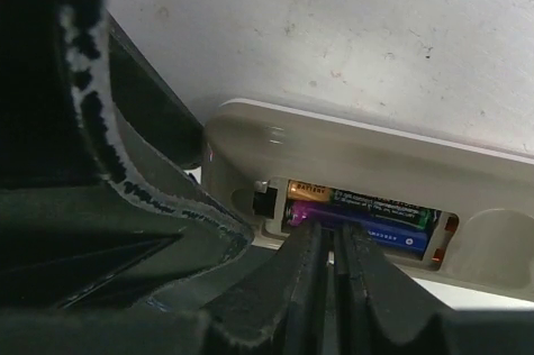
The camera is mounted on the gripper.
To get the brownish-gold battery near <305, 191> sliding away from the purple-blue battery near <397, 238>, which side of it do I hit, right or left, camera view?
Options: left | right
right
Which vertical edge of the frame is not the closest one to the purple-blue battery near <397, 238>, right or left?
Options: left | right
left
